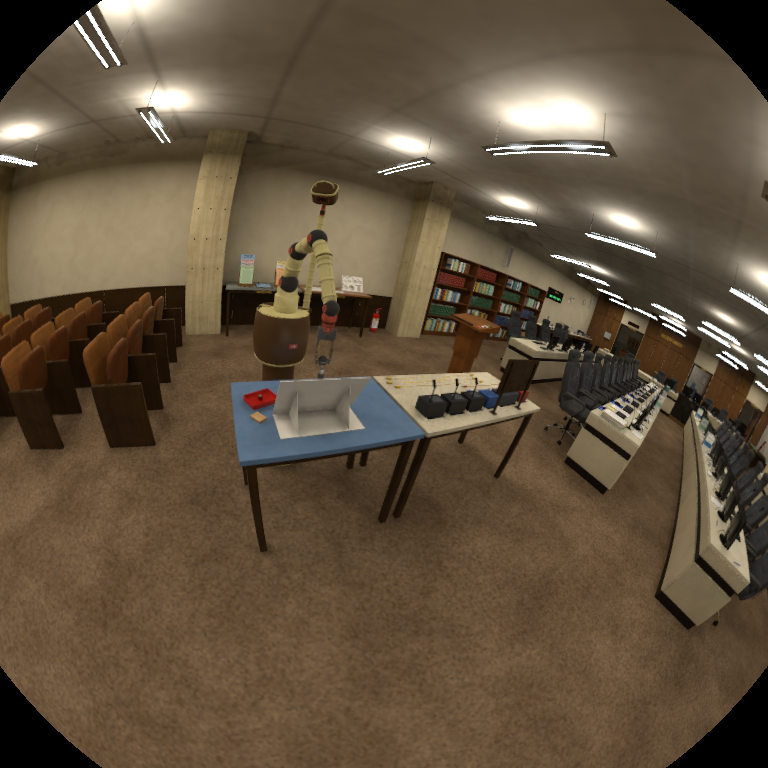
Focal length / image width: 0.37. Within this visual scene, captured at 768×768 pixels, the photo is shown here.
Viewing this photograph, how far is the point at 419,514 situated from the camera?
76.46 inches

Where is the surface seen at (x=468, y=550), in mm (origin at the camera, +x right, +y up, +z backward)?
(584, -1151, -1698)

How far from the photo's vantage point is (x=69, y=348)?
5.696 ft

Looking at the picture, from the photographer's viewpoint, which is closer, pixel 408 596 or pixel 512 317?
pixel 408 596

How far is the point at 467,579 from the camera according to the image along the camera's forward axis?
1481 mm

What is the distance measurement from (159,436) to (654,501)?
5.603 m

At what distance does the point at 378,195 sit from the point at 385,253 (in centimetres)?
121.0

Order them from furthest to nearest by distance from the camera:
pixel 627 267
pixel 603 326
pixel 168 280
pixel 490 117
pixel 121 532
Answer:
pixel 603 326
pixel 627 267
pixel 168 280
pixel 490 117
pixel 121 532

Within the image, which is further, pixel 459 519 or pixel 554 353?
pixel 554 353

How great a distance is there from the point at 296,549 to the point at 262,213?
480.4 cm

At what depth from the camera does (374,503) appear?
1.961 meters

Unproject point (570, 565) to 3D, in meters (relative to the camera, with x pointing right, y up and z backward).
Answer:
(1.451, -1.412, -1.587)

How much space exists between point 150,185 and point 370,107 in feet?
11.852

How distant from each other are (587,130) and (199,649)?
169.95 inches

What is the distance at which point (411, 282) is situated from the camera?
5436mm

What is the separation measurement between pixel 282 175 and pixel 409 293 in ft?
10.907

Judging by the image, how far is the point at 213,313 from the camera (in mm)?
3925

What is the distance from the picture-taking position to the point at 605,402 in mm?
3535

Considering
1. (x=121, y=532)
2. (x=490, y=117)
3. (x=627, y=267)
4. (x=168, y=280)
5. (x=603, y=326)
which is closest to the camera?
(x=121, y=532)

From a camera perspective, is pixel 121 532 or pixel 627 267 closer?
pixel 121 532

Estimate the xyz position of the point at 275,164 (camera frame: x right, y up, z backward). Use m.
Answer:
(-1.804, 3.650, -3.559)

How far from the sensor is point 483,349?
6658 mm

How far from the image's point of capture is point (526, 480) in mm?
2499
